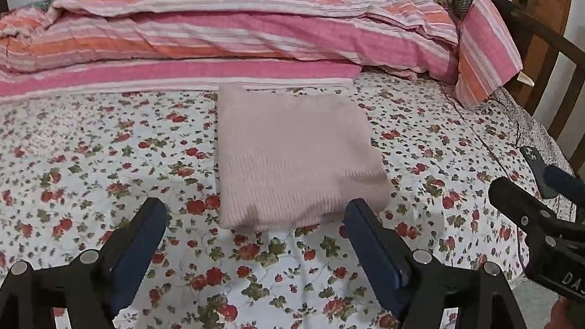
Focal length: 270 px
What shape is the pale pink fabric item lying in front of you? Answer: It is roughly rectangular.
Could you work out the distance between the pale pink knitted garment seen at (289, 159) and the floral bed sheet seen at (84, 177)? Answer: roughly 28.8 cm
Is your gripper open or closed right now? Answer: Your gripper is open, with its fingers spread apart.
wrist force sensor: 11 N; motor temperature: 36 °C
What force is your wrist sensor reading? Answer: 11 N
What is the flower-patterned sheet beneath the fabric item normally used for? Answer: It is normally used to cover a mattress for sleeping on.
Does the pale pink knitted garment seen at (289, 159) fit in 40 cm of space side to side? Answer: yes
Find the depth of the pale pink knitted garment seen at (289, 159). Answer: roughly 31.7 cm
